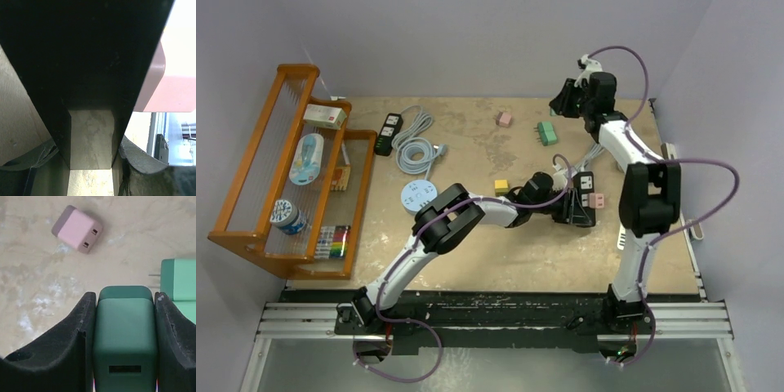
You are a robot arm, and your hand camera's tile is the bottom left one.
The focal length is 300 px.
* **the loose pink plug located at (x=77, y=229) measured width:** 5.1 centimeters
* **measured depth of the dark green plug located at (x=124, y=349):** 10.4 centimeters
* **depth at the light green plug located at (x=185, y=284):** 28.4 centimeters
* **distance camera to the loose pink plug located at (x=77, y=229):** 34.2 centimeters
